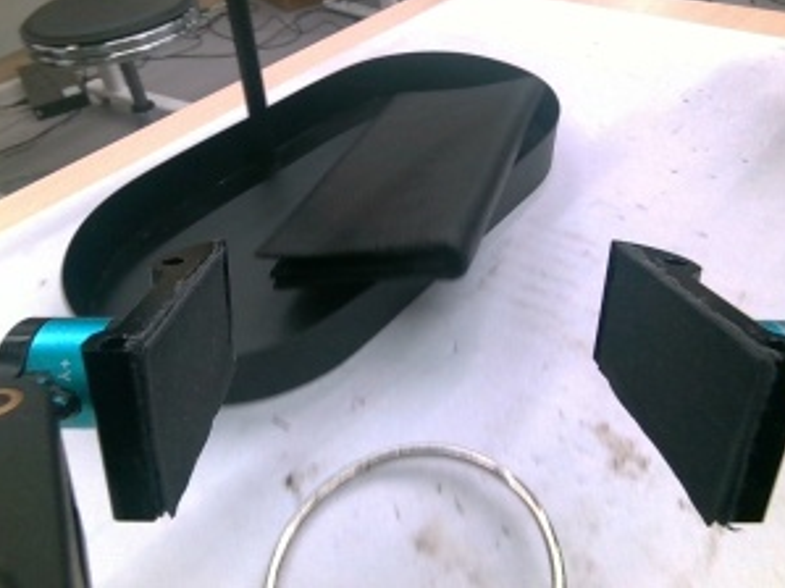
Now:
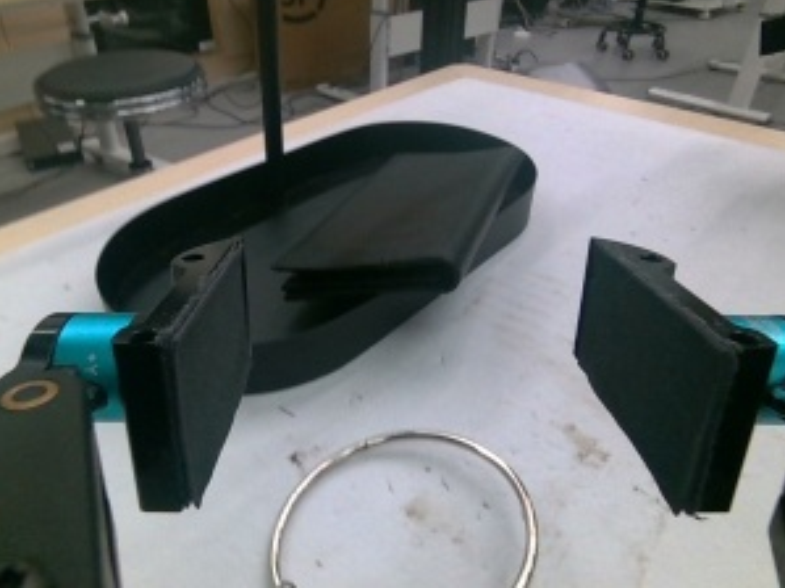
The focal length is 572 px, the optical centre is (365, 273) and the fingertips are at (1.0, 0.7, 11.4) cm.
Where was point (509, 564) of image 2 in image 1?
out of view
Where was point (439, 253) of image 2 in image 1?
[443, 234]
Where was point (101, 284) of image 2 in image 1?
[69, 283]
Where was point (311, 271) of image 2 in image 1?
[300, 258]
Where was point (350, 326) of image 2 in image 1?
[347, 321]
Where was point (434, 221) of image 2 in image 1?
[439, 188]
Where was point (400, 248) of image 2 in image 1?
[399, 227]
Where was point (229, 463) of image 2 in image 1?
[217, 489]
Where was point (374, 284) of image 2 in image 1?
[371, 271]
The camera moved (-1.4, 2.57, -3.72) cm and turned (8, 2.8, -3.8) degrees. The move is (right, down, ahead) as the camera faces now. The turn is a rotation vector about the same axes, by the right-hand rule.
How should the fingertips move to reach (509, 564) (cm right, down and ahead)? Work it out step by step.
In image 1: out of view, so can't triangulate
Depth ~ 19.0 cm
Right of the camera = (x - centre x) * depth / focal length = (509 - 365) * 19.0 / 572 = 4.8 cm
Down from the camera = (y - centre y) * depth / focal length = (564 - 273) * 19.0 / 572 = 9.7 cm
From the fingertips = (right, down, depth) - fingertips = (4.8, 9.7, 19.0) - (1.0, 0.7, 11.4) = (3.8, 9.0, 7.6) cm
Would closing now pinch that exact spot? no
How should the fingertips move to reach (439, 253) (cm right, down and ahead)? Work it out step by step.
In image 1: (443, 234)
Lens distortion: small
Corrected for the turn = (443, 234) rotated by (-8, -2.8, 3.8) degrees = (414, 318)
Shift in y = 318 - 253 = 65 px
Pixels from centre = 318 - 273 = 45 px
Depth = (focal length * move down - pixels from centre * move ahead) / shift = (572 * 2.57 - 45 * (-3.72)) / 65 = (1470.04 - (-167.4)) / 65 = 1637.44 / 65 = 25.2 cm
Right of the camera = (x - centre x) * depth / focal length = (439 - 365) * 25.2 / 572 = 3.3 cm
Down from the camera = (y - centre y) * depth / focal length = (253 - 273) * 25.2 / 572 = -0.9 cm
From the fingertips = (right, down, depth) - fingertips = (3.3, -0.9, 25.2) - (1.0, 0.7, 11.4) = (2.3, -1.6, 13.8) cm
Would closing now pinch that exact spot? no
